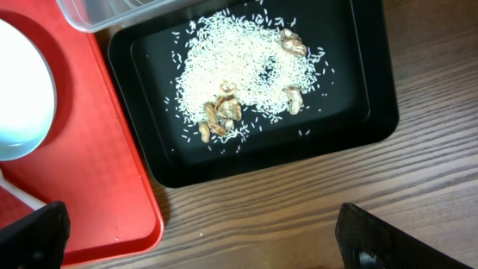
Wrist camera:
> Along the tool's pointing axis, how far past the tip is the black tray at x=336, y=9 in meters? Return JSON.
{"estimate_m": 0.241}
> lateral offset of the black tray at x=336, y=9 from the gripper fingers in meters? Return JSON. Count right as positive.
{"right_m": 0.140}
